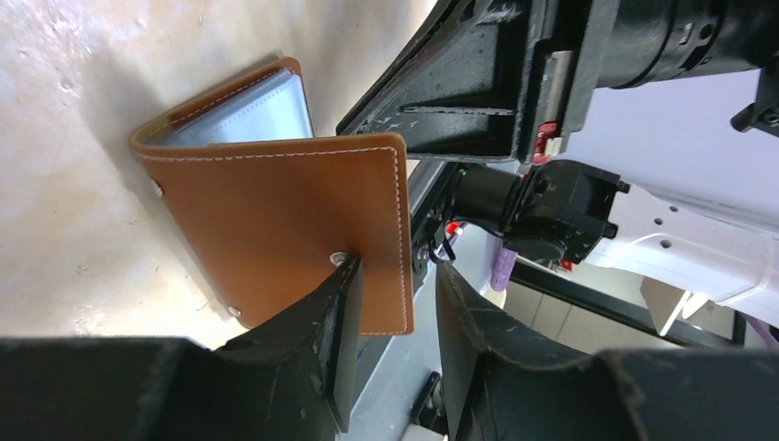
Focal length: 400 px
Can you see if the card holder at [282, 197] is left of the fingertips? Write 1 for yes and 0 for no. Answer: 1
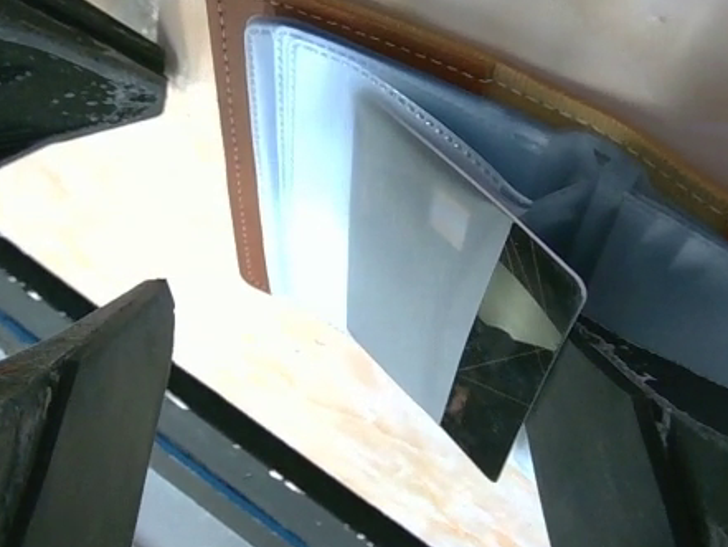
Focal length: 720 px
Can you see if the card holder at [527, 129] is left of the fingertips? Write 1 for yes and 0 for no. Answer: 0
